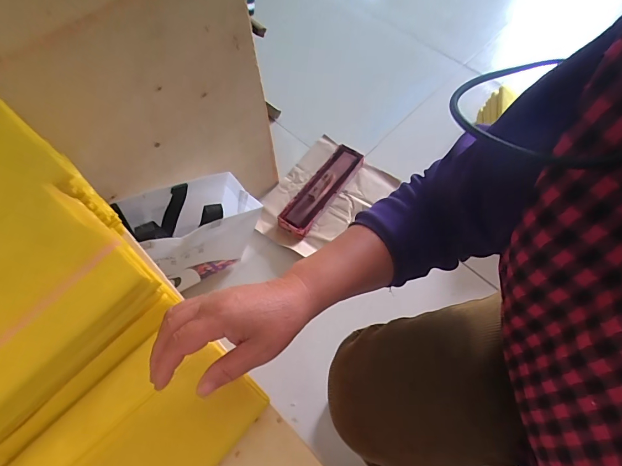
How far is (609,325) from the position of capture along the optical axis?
200 mm

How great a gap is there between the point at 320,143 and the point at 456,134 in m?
0.548

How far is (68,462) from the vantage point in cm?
30.8

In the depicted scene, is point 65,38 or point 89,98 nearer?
point 65,38

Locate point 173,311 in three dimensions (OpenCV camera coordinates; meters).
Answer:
(-0.117, 0.066, 0.303)

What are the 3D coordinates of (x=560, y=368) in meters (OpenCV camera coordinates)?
(0.165, 0.090, 0.236)

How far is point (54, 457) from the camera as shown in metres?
0.309

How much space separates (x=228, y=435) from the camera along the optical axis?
13.49 inches

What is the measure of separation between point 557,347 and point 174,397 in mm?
320

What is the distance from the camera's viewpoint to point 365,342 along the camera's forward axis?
37.1 centimetres

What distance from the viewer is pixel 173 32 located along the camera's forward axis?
54.0 centimetres

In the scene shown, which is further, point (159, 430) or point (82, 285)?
point (159, 430)

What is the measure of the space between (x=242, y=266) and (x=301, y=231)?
7.02 inches

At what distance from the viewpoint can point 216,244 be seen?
0.730 meters

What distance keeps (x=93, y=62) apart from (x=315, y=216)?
1.901 ft

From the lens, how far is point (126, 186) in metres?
0.616

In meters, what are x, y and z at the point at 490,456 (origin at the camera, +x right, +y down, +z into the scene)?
(0.173, 0.216, 0.344)

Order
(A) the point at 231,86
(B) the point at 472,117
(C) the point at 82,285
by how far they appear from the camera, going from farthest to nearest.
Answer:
(B) the point at 472,117
(A) the point at 231,86
(C) the point at 82,285

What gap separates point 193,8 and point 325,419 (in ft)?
2.590

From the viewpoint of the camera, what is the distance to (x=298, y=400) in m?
0.771

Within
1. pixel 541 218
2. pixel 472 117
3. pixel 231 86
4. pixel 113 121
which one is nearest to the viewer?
pixel 541 218

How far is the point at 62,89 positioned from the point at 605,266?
59.5 cm

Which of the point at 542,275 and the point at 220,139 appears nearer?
the point at 542,275
